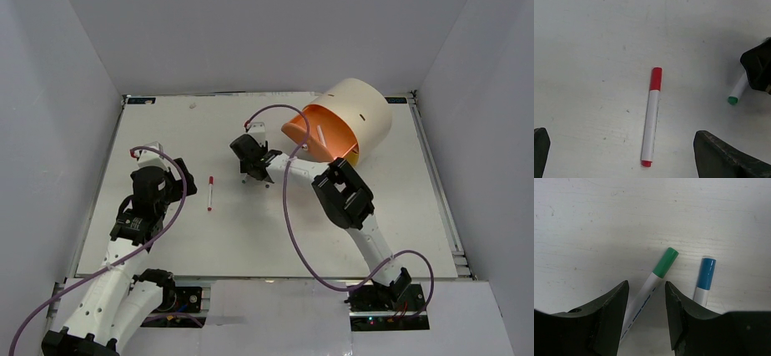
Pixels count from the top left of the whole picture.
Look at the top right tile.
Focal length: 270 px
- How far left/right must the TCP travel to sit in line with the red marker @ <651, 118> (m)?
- 0.031 meters to the right
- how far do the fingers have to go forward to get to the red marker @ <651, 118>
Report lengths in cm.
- approximately 11.3 centimeters
